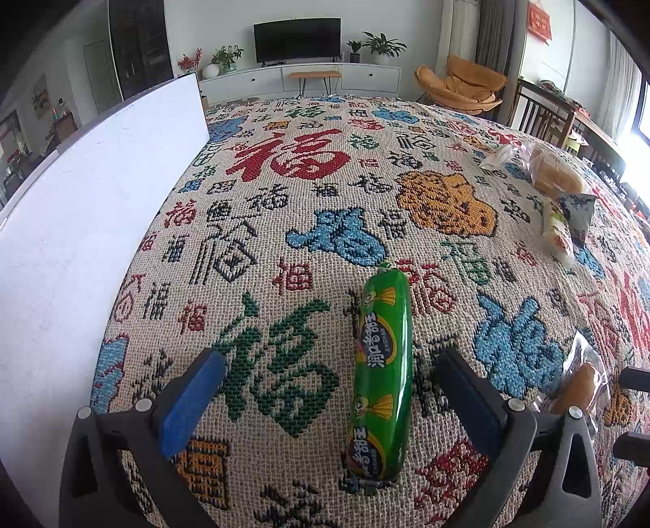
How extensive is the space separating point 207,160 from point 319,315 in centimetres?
22.2

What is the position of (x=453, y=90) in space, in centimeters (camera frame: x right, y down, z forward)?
(104.2, -157.2, 143.3)

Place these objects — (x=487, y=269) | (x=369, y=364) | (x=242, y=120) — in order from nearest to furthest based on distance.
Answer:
(x=369, y=364)
(x=487, y=269)
(x=242, y=120)

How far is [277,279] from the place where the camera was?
0.449 ft

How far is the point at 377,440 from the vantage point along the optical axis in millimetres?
74

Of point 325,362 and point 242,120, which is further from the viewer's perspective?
point 242,120

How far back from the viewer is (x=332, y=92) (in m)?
2.006

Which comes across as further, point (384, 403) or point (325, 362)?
point (325, 362)

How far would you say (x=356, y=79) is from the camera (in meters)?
1.901

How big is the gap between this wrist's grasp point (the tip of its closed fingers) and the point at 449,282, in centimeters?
7.9

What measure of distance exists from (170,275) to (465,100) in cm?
194.1

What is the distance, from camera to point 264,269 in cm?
14.1

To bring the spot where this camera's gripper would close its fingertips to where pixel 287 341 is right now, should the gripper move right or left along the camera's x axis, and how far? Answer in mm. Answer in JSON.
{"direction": "left", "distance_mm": 19}

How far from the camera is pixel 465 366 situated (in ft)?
0.279

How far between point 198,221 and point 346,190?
0.379 ft

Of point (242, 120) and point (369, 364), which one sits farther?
point (242, 120)

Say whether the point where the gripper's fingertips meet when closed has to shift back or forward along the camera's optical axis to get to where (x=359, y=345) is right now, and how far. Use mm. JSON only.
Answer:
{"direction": "back", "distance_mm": 31}

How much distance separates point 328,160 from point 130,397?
0.241 metres

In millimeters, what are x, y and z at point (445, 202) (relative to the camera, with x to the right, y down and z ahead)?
(94, -62, 180)

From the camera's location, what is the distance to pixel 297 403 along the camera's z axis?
9.9 centimetres

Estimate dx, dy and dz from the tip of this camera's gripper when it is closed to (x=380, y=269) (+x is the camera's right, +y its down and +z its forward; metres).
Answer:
(0.030, -0.040, 0.010)

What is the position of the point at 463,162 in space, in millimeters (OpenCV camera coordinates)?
(152, -132, 230)

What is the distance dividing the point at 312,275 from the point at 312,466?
0.321ft

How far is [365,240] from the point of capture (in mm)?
155

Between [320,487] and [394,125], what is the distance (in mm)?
373

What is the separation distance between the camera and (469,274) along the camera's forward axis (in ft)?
0.457

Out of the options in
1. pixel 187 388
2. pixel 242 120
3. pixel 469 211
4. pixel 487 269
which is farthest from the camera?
pixel 242 120
